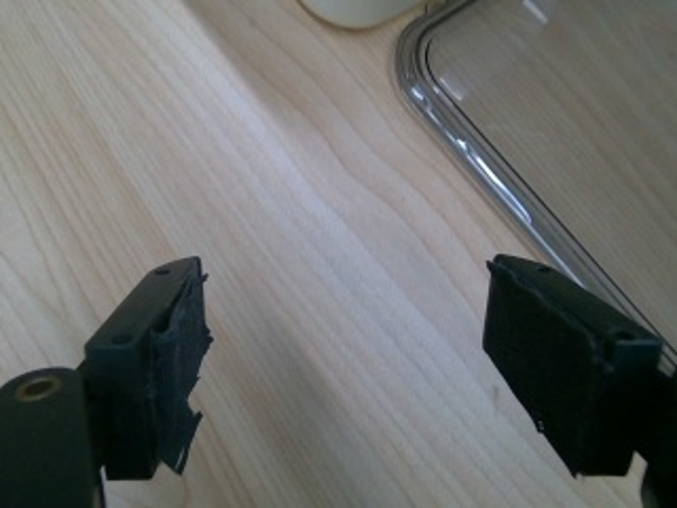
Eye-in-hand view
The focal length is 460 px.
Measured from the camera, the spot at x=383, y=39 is 8 inches away.
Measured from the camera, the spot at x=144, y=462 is 3 inches away.
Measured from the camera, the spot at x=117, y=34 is 6 inches away.
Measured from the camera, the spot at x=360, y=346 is 6 inches away.
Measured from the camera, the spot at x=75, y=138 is 6 inches away.
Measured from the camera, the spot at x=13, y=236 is 5 inches away.
